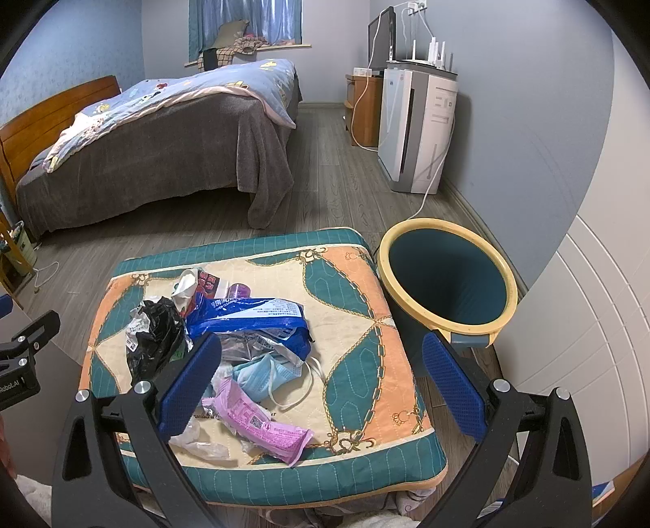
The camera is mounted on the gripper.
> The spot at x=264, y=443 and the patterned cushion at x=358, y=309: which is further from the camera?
The patterned cushion at x=358, y=309, it's more distant.
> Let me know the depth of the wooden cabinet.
Close to 134.2 cm.
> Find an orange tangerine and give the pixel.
I can't spot any orange tangerine.
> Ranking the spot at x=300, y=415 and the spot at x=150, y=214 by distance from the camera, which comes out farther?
The more distant is the spot at x=150, y=214.
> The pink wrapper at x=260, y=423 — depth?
About 21.3 cm.
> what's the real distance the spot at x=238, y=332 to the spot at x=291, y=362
They're about 6.9 cm apart.
